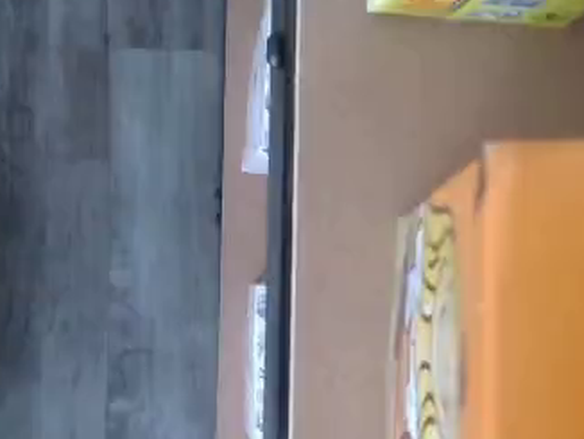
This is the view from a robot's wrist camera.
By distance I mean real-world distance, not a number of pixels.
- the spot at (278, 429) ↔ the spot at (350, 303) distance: 4.2 cm
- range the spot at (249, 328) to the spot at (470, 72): 61.8 cm
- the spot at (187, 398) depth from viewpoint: 94.8 cm
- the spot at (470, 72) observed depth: 25.3 cm
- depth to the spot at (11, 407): 93.7 cm
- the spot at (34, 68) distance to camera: 95.2 cm
